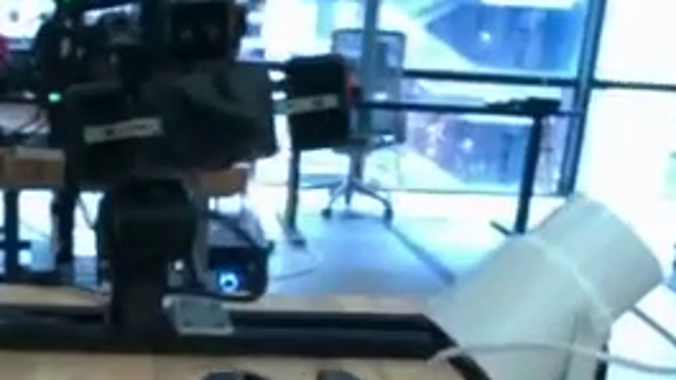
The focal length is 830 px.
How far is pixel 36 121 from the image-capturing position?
1.920 meters

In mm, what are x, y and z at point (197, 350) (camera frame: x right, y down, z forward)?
(-128, 146, 739)

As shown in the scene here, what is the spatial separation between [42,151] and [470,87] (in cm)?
320.8

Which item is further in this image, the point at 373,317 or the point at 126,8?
the point at 373,317

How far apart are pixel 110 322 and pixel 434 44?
13.058 ft

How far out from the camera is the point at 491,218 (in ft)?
15.346

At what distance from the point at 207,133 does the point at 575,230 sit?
286mm

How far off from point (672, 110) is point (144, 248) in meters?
4.358

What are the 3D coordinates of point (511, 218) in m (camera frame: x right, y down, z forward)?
(0.913, 0.162, 4.672)

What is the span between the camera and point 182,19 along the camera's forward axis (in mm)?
534

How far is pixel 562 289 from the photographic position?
23.57 inches

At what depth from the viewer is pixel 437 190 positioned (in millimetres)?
4658

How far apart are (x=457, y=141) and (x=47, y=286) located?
390.2cm

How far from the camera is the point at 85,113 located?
0.493m

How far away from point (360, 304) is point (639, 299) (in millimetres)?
321

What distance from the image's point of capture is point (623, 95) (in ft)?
15.124

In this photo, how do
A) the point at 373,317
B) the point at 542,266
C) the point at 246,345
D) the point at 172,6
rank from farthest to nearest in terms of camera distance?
the point at 373,317, the point at 246,345, the point at 542,266, the point at 172,6

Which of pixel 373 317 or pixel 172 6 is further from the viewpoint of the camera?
pixel 373 317

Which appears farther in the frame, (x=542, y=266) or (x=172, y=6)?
(x=542, y=266)

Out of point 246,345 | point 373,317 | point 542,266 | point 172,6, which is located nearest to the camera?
point 172,6

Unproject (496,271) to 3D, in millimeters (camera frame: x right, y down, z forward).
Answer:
(112, 60, 622)

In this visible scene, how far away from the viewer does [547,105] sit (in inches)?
180.93

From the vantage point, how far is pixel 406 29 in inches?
177.65
